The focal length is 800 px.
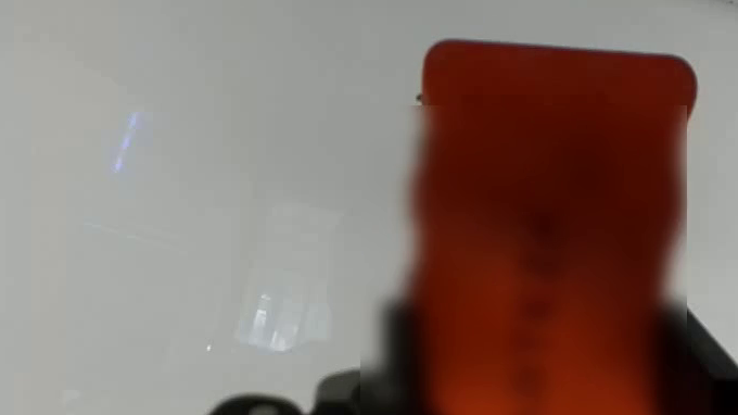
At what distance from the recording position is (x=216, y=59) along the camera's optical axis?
29.9 centimetres

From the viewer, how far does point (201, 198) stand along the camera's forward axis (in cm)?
31.5

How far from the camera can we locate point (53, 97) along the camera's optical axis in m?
0.302

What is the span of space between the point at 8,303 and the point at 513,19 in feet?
0.750

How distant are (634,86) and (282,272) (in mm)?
197

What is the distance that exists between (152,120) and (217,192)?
0.036 metres

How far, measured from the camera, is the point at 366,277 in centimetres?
32.7

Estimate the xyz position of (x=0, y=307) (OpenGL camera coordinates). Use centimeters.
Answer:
(-14.9, -4.1, -32.3)

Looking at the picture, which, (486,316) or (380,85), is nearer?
(486,316)

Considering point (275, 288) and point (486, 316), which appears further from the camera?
point (275, 288)

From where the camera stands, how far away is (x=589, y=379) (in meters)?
0.156

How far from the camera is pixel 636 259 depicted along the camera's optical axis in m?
0.156

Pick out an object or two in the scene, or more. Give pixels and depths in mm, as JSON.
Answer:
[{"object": "red duster", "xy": [551, 227], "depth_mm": 157}]

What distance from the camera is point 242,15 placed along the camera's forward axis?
29.6 cm

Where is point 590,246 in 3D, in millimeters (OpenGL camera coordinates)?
(44, -8, -156)

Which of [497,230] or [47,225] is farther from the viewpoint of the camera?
[47,225]

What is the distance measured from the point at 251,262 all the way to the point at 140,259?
0.044 meters

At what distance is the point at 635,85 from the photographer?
0.156 m
